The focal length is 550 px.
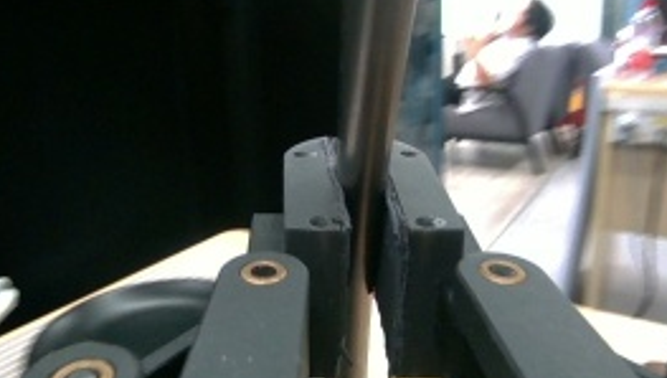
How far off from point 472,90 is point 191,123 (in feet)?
7.661

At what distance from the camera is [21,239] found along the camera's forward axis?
1223 millimetres

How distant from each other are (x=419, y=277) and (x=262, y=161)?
5.329 ft

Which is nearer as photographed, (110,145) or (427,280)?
(427,280)

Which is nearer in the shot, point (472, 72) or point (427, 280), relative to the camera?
point (427, 280)

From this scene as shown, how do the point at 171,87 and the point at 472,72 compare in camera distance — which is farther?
the point at 472,72

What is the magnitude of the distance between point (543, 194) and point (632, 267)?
114.2cm

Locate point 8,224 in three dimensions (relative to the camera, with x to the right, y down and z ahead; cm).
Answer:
(-72.3, 7.9, 119.3)

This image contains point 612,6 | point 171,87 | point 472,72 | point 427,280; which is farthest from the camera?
point 612,6

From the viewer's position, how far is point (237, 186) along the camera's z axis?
167.5 centimetres

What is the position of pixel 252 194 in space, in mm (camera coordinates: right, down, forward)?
(-251, 14, 1690)

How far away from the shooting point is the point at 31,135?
1205 millimetres

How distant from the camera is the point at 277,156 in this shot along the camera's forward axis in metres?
1.706

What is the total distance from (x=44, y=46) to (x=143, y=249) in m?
0.602

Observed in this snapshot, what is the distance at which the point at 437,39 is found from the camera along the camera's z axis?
202.8 centimetres

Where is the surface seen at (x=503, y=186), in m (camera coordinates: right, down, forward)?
(0.954, -0.019, 3.166)

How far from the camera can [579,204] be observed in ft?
5.532

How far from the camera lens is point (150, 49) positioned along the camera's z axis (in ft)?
4.695

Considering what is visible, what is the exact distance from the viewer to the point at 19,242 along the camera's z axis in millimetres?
1220

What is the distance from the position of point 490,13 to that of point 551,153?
3.382ft

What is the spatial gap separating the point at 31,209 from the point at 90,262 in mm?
219

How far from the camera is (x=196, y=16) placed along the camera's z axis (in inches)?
59.46

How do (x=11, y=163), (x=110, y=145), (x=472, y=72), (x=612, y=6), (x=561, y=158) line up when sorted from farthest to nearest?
(x=612, y=6) > (x=561, y=158) > (x=472, y=72) > (x=110, y=145) > (x=11, y=163)
